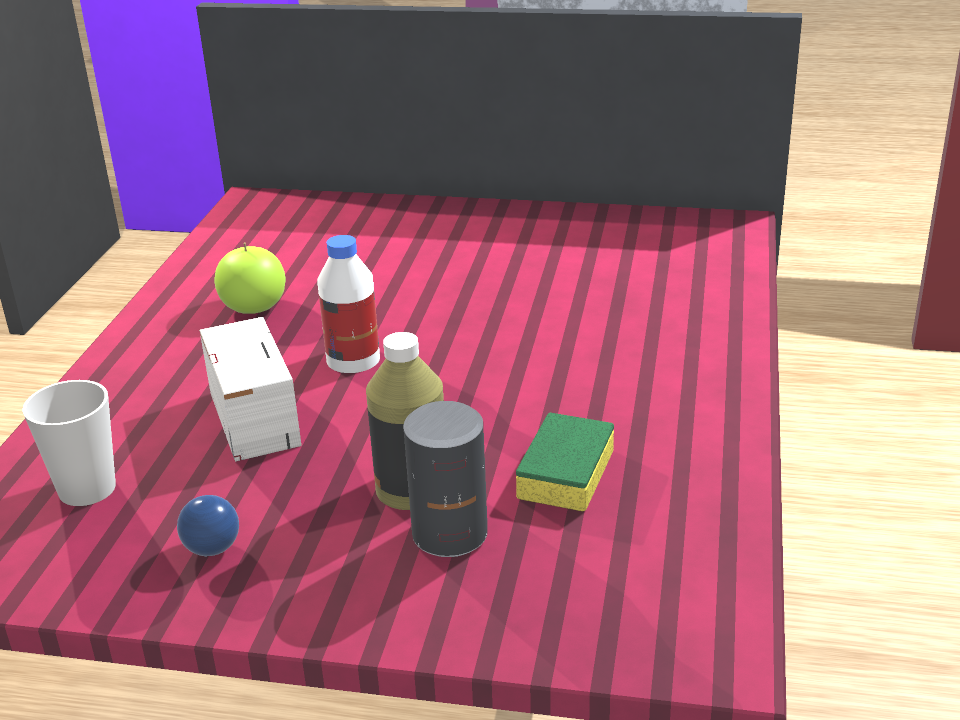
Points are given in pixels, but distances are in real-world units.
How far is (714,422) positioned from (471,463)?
0.314 m

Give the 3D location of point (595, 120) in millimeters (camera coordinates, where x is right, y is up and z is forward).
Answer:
(150, 311, 1618)

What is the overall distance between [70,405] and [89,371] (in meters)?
0.202

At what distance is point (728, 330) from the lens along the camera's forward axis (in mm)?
1376

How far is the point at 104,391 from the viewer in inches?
44.48

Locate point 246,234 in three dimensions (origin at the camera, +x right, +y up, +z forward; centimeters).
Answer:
(-30.6, 16.5, 163.4)

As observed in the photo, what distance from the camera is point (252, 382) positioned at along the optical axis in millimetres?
1171

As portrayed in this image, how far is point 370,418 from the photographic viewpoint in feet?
3.591

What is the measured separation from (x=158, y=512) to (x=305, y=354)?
11.47 inches

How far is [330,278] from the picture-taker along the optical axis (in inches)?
50.39

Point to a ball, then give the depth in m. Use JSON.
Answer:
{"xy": [208, 525], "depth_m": 1.047}

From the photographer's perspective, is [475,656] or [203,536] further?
[203,536]

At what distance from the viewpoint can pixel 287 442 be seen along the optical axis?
47.50 inches

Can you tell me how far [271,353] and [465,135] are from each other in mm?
566

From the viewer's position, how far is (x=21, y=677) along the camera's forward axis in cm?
183.0

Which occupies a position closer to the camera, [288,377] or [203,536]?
[203,536]

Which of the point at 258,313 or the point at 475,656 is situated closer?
the point at 475,656

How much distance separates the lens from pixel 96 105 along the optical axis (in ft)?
13.034

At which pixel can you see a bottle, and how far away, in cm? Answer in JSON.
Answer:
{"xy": [348, 308], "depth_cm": 128.7}
